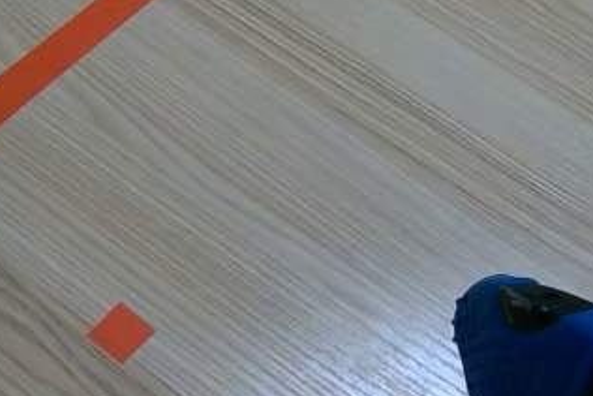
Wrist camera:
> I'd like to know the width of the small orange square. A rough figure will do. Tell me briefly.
My estimate is 0.02 m.
